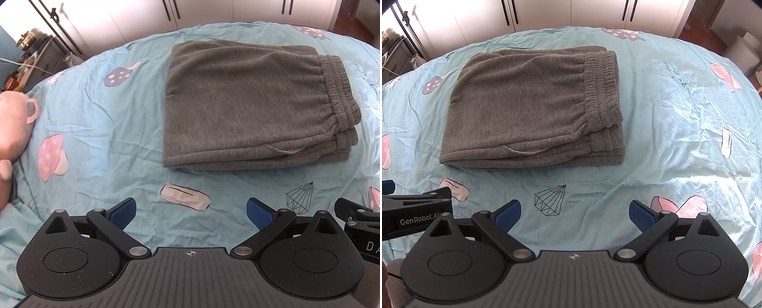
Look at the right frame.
Checking the sheet at (690,118) against the spot at pixel (518,231), the farther from the camera turns out to be the sheet at (690,118).
Out of the spot at pixel (710,106) and the spot at pixel (515,71), the one further from the camera is the spot at pixel (710,106).
From the look of it, the spot at pixel (627,232) is 25.4 cm from the camera.
The spot at pixel (530,56) lies at roughly 28.4 cm from the camera.
In this photo, of the spot at pixel (509,160) and the spot at pixel (634,49), the one closer to the camera is the spot at pixel (509,160).
A straight line from the sheet at (690,118) to the spot at pixel (530,56) would be 35.4 cm long.
